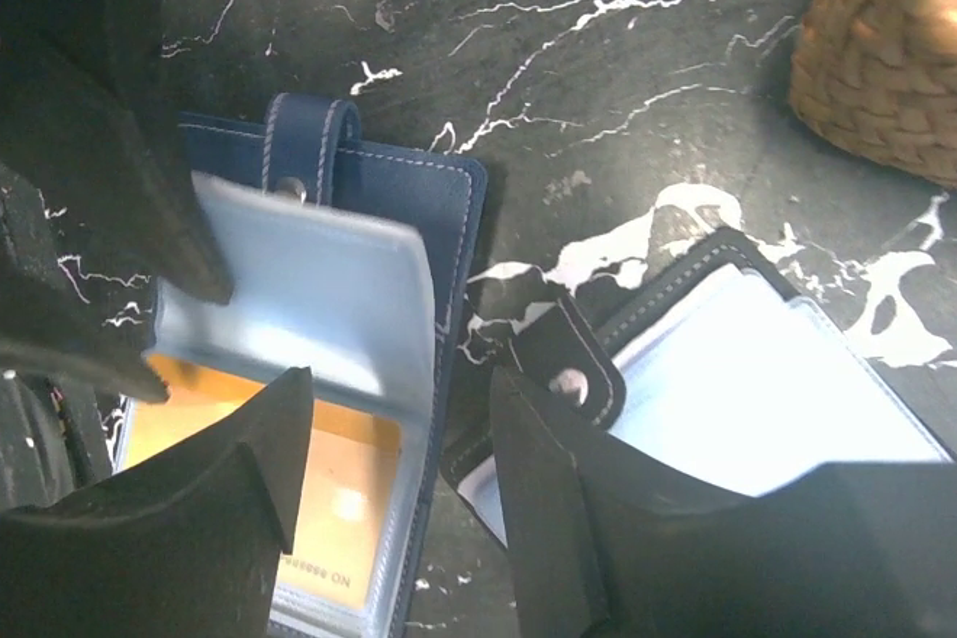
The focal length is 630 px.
Input: Looking at the image, is the wicker basket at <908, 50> situated on the gripper's left or right?
Output: right
Input: What is the lateral distance, with direction, from the gripper tips to the card at <354, 438>?
Output: Roughly 1.3 cm left for the card at <354, 438>.
Input: If the hand keeps moving straight where it points, how far until the fingertips are level with the wicker basket?
Output: Still 1.2 cm.
